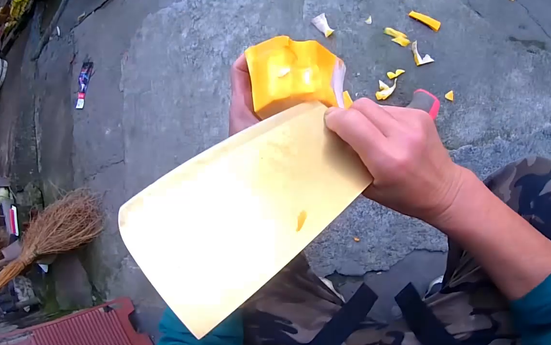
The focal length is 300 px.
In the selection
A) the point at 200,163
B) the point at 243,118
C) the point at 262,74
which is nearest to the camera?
the point at 200,163

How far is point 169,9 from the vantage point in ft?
2.664

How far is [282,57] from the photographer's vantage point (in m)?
0.238

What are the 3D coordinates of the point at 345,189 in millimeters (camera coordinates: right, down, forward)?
(44, 11, 187)

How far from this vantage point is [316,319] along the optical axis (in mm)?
339

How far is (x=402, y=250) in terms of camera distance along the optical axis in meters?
0.549

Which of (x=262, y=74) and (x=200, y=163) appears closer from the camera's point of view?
(x=200, y=163)

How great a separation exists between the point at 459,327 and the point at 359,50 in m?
0.550

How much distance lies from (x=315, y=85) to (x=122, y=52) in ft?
3.026

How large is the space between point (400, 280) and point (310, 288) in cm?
28.9

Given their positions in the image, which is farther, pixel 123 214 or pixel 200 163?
pixel 200 163

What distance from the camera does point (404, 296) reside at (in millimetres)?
347

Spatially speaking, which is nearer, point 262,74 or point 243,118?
point 262,74

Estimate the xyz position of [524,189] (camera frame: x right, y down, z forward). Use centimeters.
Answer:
(25.4, 2.0, 22.6)

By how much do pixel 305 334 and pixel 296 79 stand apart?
0.296 m

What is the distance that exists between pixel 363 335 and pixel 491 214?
0.742 ft

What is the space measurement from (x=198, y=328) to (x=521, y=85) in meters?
0.684

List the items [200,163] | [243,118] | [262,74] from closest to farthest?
[200,163] < [262,74] < [243,118]

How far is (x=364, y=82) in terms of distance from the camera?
1.895 feet

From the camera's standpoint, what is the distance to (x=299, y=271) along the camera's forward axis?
36.6 centimetres

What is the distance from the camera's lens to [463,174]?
20.4cm

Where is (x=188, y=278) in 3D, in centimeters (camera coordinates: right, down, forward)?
(-4.4, 5.2, 13.5)

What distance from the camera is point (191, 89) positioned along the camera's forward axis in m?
0.746
